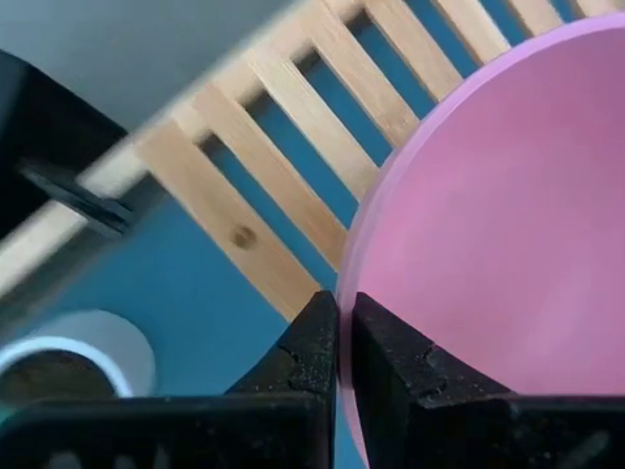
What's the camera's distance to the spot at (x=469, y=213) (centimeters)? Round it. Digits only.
13
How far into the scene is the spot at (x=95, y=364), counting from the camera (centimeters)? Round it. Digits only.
25
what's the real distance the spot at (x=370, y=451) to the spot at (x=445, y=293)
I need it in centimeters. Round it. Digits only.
7
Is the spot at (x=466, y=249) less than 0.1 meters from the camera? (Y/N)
N.
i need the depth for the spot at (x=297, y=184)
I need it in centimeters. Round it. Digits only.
17
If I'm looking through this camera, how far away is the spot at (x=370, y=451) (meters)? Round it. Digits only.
0.08
